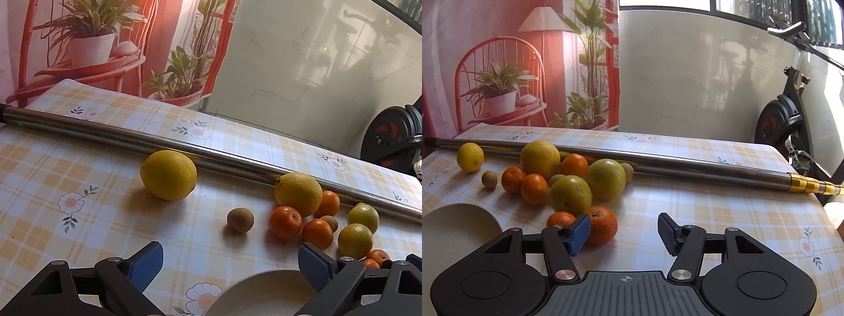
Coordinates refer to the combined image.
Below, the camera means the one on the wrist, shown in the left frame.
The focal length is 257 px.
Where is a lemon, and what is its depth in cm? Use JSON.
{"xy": [169, 175], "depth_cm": 25.5}
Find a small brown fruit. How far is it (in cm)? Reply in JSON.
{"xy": [240, 219], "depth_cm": 27.0}
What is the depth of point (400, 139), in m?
1.041
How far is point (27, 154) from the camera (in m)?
0.262
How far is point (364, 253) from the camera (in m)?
0.277
